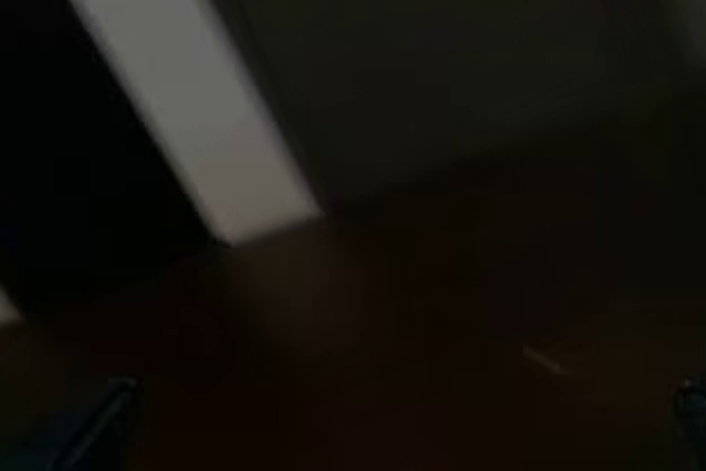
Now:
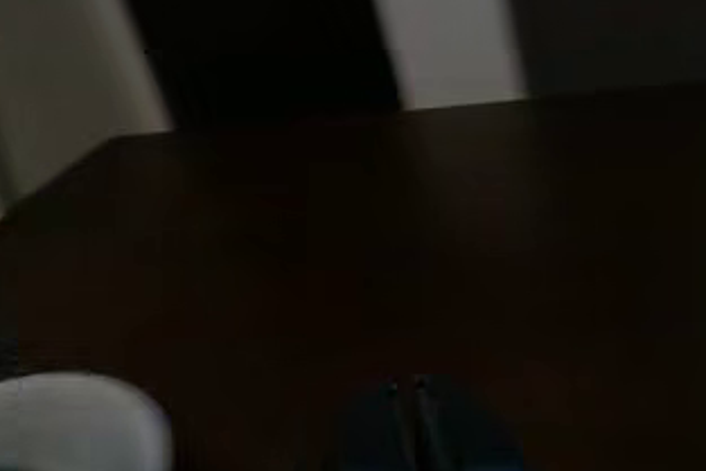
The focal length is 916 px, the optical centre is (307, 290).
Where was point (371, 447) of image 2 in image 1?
on the gripper
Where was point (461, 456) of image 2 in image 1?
on the gripper
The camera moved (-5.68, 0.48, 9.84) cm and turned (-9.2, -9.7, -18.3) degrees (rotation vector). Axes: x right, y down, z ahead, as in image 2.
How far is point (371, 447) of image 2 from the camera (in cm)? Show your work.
Same point in image 1: it moves with the camera, so can't triangulate
Depth ~ 8.5 cm
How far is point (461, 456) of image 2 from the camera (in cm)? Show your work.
Same point in image 1: it moves with the camera, so can't triangulate
Depth ~ 8.3 cm
